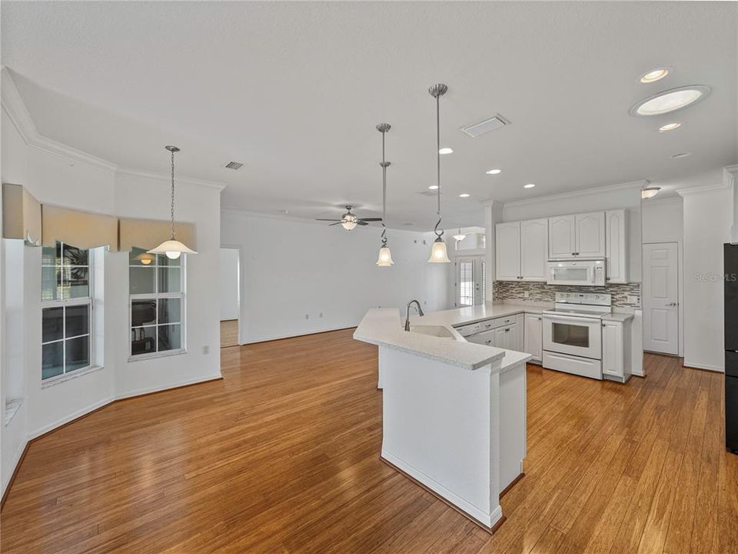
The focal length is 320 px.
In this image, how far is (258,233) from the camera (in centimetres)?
684

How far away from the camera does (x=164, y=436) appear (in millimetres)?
2977

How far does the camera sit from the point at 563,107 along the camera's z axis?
2365 mm

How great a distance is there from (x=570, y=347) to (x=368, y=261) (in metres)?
5.45

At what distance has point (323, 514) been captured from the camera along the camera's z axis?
2.01 m

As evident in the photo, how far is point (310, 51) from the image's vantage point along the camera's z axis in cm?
174

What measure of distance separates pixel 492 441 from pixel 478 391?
291 mm

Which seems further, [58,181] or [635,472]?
[58,181]

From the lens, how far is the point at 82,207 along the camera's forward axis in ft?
10.8

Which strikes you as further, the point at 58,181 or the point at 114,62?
the point at 58,181

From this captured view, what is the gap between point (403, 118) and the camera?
99.3 inches

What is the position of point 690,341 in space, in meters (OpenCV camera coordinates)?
(4.87, 0.97, 4.80)

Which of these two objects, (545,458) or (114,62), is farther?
(545,458)

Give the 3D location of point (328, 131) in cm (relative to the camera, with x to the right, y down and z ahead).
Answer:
(-36, -128, 279)

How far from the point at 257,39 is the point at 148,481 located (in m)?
3.01

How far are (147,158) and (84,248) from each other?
45.0 inches

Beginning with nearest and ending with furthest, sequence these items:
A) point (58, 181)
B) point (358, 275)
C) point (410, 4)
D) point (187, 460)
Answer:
1. point (410, 4)
2. point (187, 460)
3. point (58, 181)
4. point (358, 275)

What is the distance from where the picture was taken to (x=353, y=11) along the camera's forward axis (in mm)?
1463

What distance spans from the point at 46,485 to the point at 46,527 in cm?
53

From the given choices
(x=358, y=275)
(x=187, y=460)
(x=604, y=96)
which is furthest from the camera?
(x=358, y=275)

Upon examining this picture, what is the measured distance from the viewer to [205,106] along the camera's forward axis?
233cm

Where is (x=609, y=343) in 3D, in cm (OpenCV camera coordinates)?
(323, 89, 425)

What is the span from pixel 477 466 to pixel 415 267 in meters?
8.48
